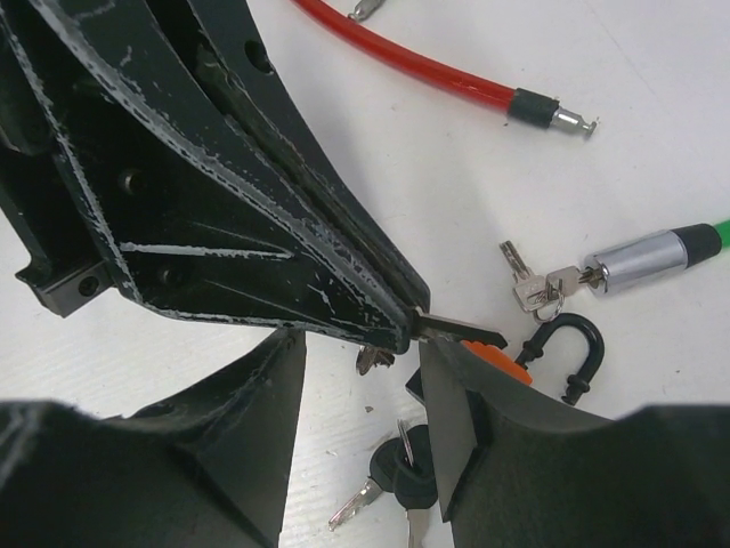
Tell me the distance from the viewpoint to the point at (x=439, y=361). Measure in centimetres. 10.9 centimeters
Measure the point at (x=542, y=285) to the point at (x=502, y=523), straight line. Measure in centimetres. 17.5 centimeters
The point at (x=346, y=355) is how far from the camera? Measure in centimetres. 23.8 centimeters
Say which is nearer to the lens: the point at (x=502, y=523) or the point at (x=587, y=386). the point at (x=502, y=523)
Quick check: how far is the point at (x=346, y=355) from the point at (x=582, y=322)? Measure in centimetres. 12.0 centimeters
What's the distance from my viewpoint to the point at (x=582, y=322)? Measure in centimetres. 21.6 centimeters
